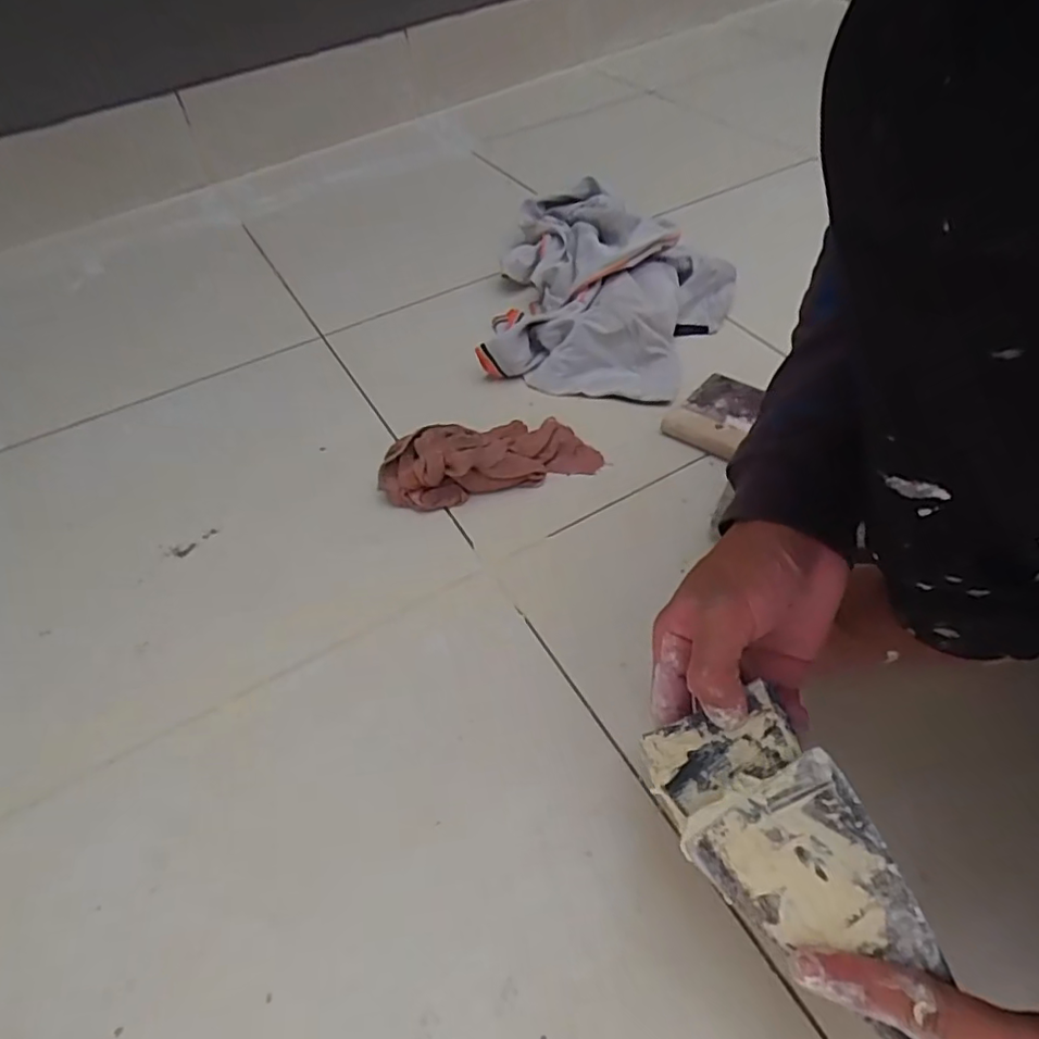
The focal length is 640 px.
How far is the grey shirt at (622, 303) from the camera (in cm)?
72.4
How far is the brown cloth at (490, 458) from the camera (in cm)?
57.6
